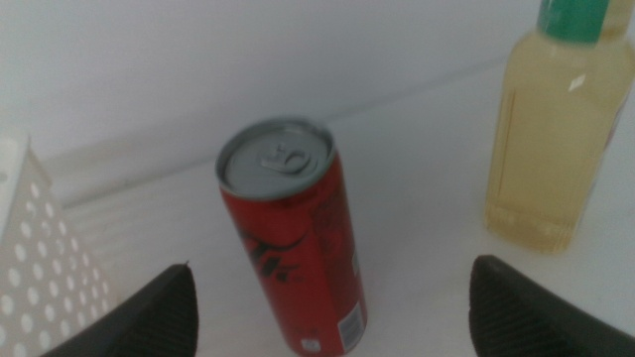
Gripper needs to face the bottle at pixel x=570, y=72. What's the shift across and up/down?
1. left by 5 inches, then up by 2 inches 2. left by 5 inches, then down by 2 inches 3. right by 5 inches, then down by 2 inches 4. right by 5 inches, then up by 2 inches
4.
With 5.9 inches more along my pointing direction, would I still be short of the red can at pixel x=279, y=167?
1. No 2. Yes
1.
Robot, how far forward along the tool axis is the bottle from your fingertips?
1. 22 inches 2. 5 inches 3. 3 inches 4. 11 inches
2.
Is the red can leftward or rightward of the gripper?
1. right 2. left
2.
